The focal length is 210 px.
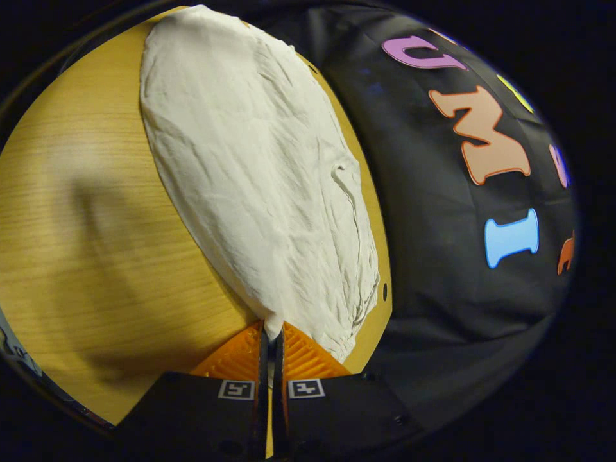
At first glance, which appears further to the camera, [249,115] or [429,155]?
[429,155]

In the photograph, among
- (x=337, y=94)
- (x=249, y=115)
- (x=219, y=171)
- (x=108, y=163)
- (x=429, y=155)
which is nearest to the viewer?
(x=108, y=163)

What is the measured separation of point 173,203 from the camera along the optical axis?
3.37 inches

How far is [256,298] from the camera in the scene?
0.366 ft

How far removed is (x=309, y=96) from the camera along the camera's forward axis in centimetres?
28.4

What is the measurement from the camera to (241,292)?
110 millimetres

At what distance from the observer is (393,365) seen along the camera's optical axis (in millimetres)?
580

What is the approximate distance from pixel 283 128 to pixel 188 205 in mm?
119

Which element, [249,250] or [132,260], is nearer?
[132,260]

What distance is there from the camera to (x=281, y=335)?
0.108m

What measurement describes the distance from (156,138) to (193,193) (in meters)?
0.041

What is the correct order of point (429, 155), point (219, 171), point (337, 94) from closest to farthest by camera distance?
point (219, 171), point (429, 155), point (337, 94)

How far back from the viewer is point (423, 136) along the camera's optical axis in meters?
0.540

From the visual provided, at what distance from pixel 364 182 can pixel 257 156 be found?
0.447 m

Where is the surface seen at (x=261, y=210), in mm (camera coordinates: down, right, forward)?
(-15, -28, 124)

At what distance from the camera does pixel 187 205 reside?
8.8 centimetres

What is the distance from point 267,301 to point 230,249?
0.142 feet

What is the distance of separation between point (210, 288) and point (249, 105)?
15.8 centimetres

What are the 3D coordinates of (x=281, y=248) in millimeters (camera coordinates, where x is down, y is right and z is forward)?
(13, -18, 137)

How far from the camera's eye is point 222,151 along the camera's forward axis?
4.10 inches

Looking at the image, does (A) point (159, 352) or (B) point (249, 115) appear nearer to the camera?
(A) point (159, 352)

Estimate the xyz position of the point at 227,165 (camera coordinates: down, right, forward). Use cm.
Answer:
(-4.4, -4.5, 10.6)

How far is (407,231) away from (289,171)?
0.578 metres
